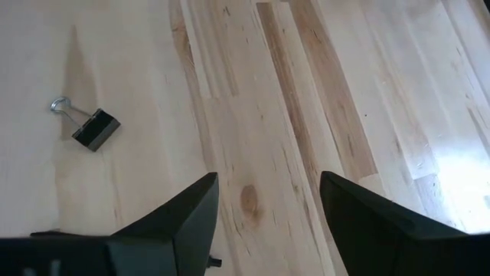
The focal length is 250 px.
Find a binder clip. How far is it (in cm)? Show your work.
Location: (96, 130)
Edges: (55, 100), (107, 137)
Size in pixels = √((107 - 55)² + (137 - 100)²) = 64 px
True size ≈ 5.5 cm
Depth = focal length × true size / size in pixels = 250 × 5.5 / 64 = 21.5 cm
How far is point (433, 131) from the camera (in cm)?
31.5
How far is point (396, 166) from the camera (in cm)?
28.7
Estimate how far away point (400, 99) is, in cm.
31.3
